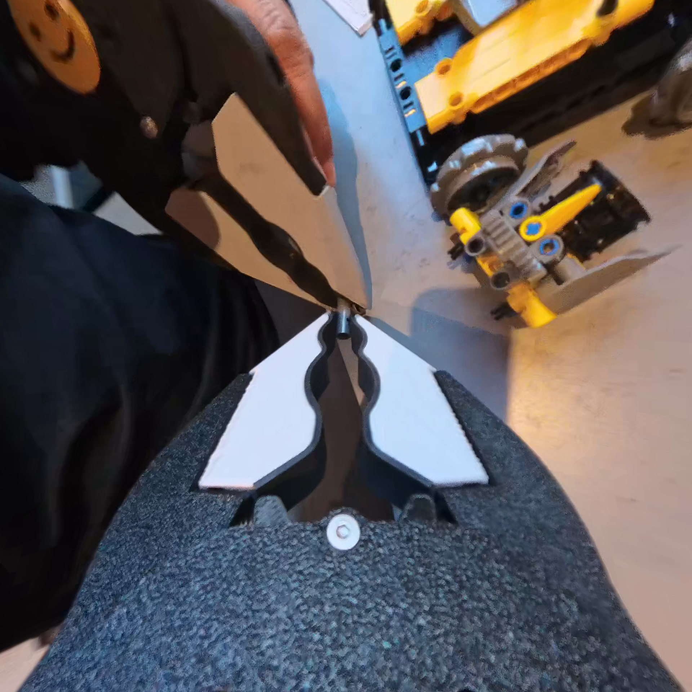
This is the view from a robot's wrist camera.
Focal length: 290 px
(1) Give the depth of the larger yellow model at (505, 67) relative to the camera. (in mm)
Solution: 108 mm
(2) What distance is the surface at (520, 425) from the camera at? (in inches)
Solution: 5.2 in
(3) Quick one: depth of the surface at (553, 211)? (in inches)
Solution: 3.7 in
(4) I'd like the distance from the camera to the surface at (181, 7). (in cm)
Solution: 8.3 cm
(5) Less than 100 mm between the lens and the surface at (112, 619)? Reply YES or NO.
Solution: YES
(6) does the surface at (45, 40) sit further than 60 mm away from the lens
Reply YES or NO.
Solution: YES
